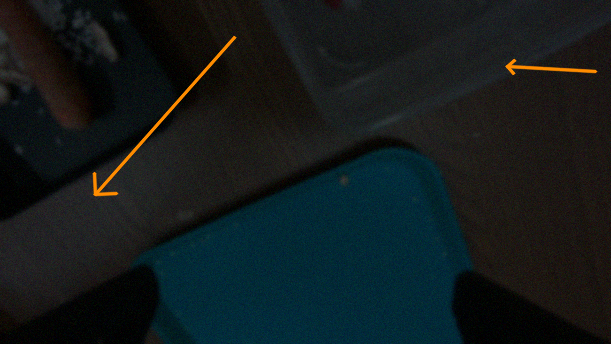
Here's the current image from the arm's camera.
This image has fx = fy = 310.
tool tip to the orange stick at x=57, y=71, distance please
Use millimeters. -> ~236 millimetres
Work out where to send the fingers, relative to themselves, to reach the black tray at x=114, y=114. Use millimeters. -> left 154 millimetres, up 6 millimetres, forward 170 millimetres
